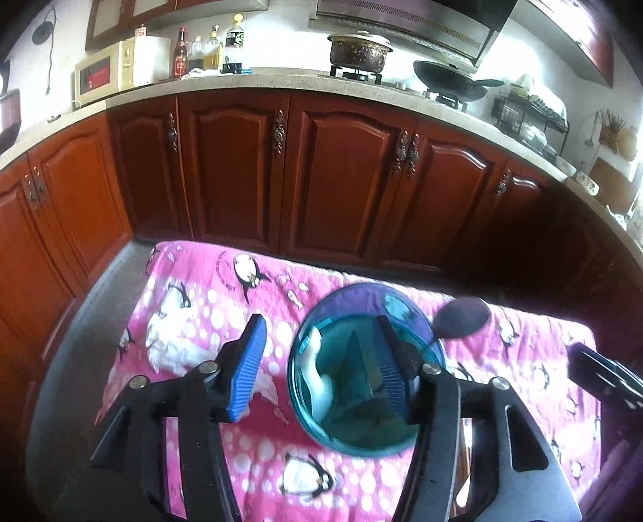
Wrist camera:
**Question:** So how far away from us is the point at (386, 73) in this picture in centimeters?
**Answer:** 93.3 cm

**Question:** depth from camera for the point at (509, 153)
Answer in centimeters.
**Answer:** 64.0 cm

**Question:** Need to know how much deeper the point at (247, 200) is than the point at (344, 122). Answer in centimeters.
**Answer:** 21.4 cm

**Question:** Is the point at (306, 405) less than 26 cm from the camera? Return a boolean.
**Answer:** true

